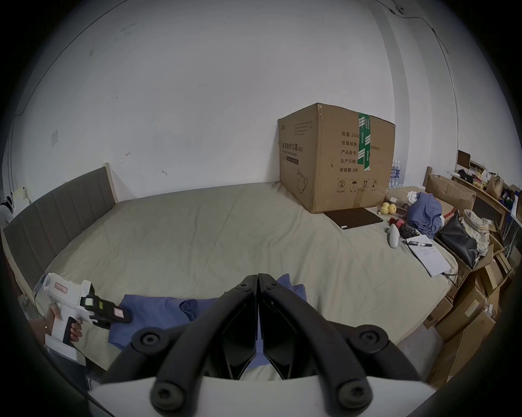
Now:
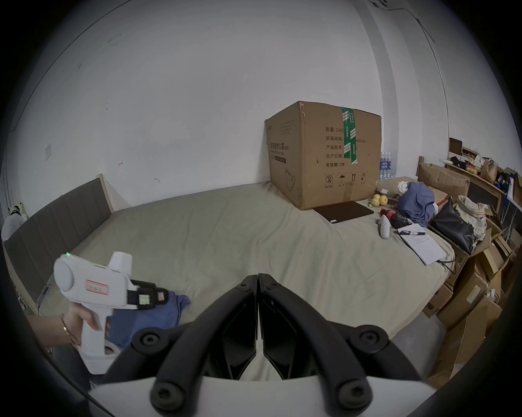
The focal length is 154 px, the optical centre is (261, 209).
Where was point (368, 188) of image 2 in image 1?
[378, 196]
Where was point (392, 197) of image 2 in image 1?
[401, 206]
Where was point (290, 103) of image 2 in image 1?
[307, 104]
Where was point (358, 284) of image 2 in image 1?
[368, 292]
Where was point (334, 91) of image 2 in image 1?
[349, 95]
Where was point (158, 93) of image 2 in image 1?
[171, 85]
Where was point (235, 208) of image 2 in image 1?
[245, 207]
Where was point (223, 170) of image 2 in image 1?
[232, 167]
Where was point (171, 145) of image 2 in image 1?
[181, 138]
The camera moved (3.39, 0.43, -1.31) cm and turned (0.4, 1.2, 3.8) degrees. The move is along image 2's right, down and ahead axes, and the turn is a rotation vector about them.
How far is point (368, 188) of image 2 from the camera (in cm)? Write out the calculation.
Same point in image 1: (378, 196)
Lens distortion: too large to triangulate
Depth by eye ≈ 75.9 cm
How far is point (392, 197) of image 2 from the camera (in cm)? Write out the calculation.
Same point in image 1: (401, 206)
Lens distortion: too large to triangulate
Depth by eye ≈ 67.4 cm
